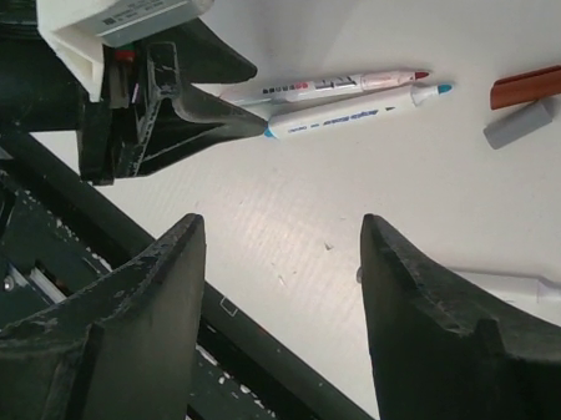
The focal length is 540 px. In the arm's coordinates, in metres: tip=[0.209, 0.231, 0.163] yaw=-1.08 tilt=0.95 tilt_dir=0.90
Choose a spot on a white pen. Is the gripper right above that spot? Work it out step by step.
White pen: pixel (378, 105)
Where the gripper would land: (427, 182)
Offset right in the picture ≈ -0.025 m
Offset up in the picture ≈ 0.042 m
Picture right, in the arm's axes = (cos(yaw), sin(yaw)) = (cos(-1.08), sin(-1.08)) = (0.471, -0.882)
Picture up, in the arm's axes = (-sin(yaw), cos(yaw)) = (0.882, 0.471)
Move = offset right × picture right + offset up × picture up = -0.025 × (0.471, -0.882) + 0.042 × (0.882, 0.471) = (0.025, 0.042) m
New position = tip + move = (0.209, 0.231) + (0.025, 0.042) = (0.234, 0.273) m
Distance to move = √(0.025² + 0.042²) = 0.049 m
Lined up (within 0.02 m)? 0.049 ≥ 0.02, so no
